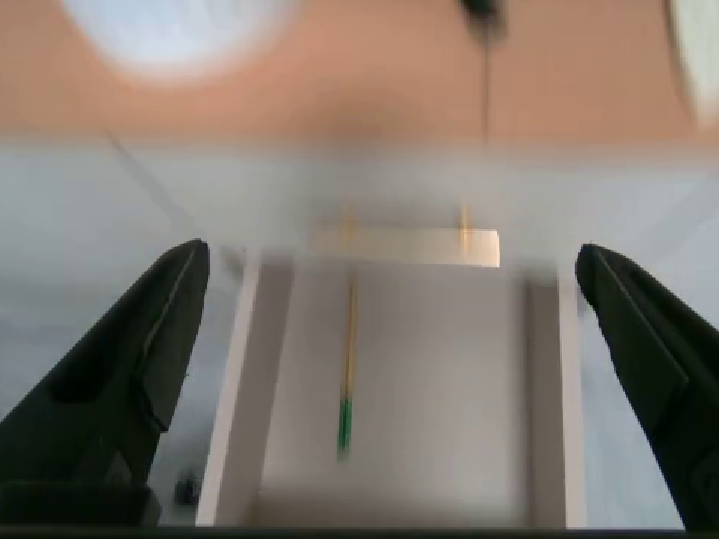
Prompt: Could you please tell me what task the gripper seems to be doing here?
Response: Opening or closing a drawer

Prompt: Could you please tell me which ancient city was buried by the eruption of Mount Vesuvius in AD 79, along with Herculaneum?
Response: Pompeii

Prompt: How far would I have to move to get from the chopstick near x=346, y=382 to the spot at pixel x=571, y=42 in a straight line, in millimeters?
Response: The estimated distance from the spot at pixel x=571, y=42 to the chopstick near x=346, y=382 is 456 millimeters.

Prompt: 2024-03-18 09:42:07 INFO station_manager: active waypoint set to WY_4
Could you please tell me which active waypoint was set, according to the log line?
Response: WY_4

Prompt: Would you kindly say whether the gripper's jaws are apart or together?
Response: The gripper's jaws are apart.

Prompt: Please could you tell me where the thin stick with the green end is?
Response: Inside the pale, box-like compartment

